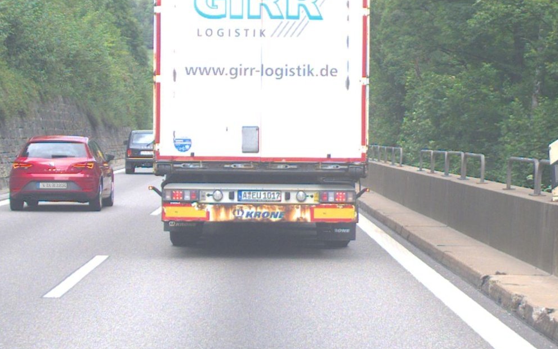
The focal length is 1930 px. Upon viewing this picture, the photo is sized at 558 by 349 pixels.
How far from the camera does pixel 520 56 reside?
6950cm

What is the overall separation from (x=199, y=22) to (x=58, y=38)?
40.5 m

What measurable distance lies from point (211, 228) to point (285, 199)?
7.62 feet

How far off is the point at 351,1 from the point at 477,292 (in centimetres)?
475

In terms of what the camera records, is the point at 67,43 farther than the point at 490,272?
Yes

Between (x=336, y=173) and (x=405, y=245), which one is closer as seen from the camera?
(x=336, y=173)

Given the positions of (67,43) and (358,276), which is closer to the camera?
(358,276)

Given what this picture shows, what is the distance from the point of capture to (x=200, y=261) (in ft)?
73.9

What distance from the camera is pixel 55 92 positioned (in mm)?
60322

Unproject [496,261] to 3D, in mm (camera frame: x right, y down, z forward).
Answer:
(2380, 940, 21072)

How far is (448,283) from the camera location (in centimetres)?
1957

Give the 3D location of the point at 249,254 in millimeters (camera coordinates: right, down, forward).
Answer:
(-364, 985, 23953)

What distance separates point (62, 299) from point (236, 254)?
21.8 feet

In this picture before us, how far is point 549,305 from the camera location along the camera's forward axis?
15723 millimetres

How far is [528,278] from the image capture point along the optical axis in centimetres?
1839

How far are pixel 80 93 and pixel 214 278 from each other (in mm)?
50684

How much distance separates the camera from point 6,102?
162 ft

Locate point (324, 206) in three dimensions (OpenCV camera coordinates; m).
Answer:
(0.53, 0.37, 22.37)

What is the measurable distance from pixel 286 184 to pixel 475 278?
18.6ft

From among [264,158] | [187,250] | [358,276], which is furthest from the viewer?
[187,250]

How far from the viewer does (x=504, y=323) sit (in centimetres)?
1563

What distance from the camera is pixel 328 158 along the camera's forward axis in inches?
872

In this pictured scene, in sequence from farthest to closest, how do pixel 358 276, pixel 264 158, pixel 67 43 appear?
pixel 67 43 > pixel 264 158 > pixel 358 276
